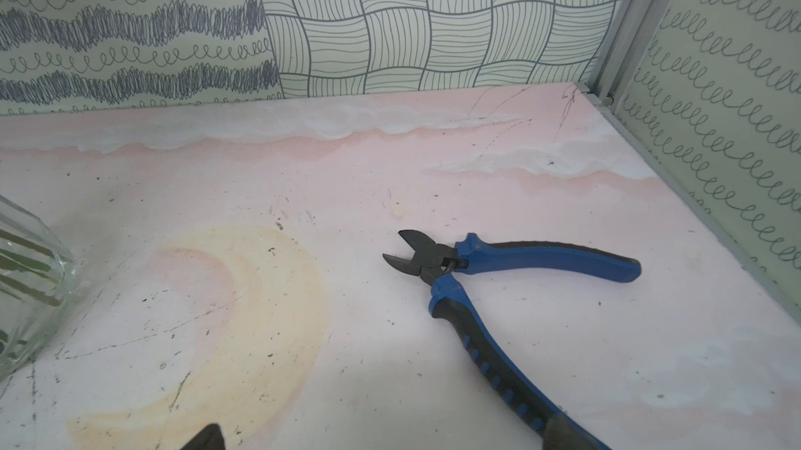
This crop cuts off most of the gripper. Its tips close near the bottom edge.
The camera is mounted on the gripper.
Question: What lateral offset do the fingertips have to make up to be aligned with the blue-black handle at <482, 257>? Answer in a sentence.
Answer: The arm's lateral step to align the jaws with the blue-black handle at <482, 257> is 6.2 cm to the right.

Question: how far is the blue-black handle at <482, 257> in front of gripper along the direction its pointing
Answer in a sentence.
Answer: Looking down the gripper's axis, the fingertips are behind the blue-black handle at <482, 257> by 11.7 cm.

